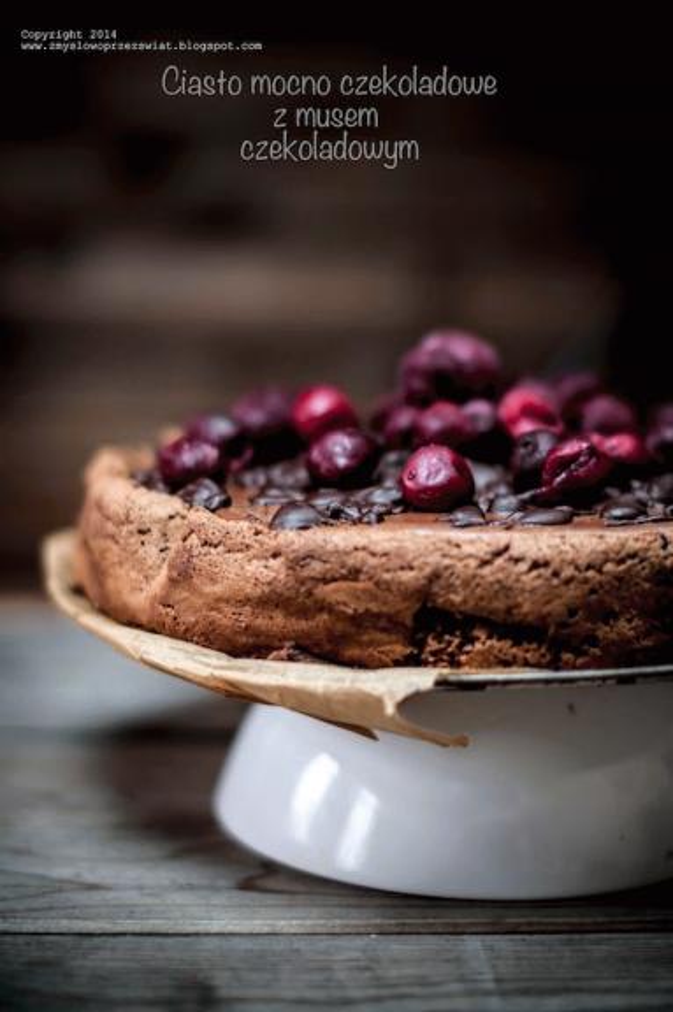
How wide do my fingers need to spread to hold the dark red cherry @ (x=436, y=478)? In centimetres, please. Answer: 1.8 centimetres
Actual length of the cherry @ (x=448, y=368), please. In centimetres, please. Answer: 2.9 centimetres
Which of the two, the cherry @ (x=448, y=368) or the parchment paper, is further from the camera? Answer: the cherry
